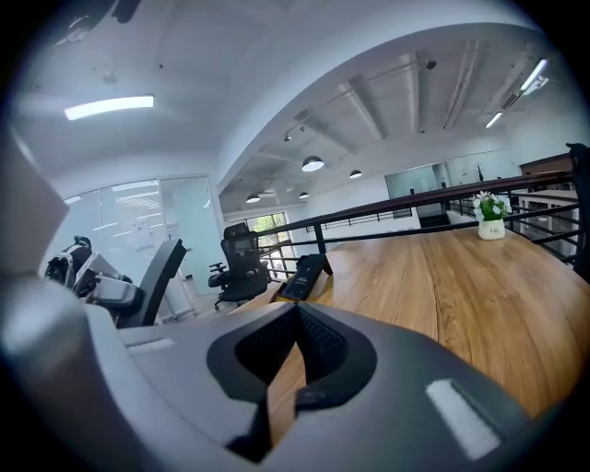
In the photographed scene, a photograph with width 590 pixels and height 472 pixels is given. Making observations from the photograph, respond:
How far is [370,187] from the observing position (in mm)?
5434

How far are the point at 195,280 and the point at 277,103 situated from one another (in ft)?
11.022

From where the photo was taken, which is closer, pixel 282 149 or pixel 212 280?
pixel 212 280

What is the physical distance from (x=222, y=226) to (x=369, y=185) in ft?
18.704

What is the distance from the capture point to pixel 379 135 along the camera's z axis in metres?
4.052

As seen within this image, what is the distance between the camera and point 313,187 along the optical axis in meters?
6.368

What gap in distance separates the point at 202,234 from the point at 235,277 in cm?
143.5

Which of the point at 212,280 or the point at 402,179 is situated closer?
the point at 212,280

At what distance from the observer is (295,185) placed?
6.311m

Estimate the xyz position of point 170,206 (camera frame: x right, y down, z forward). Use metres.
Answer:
(-2.794, -0.568, 2.404)

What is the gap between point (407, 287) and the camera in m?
0.309

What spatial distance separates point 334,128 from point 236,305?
201.54 inches

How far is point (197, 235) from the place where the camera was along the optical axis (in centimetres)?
245.7

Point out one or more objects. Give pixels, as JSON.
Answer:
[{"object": "small potted plant", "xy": [491, 218]}]

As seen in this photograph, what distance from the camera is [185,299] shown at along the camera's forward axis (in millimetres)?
2001

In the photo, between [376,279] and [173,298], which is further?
[173,298]

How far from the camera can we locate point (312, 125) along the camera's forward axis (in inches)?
130.08

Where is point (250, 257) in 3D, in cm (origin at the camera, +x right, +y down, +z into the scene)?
(-61.2, 31.9, 173.2)
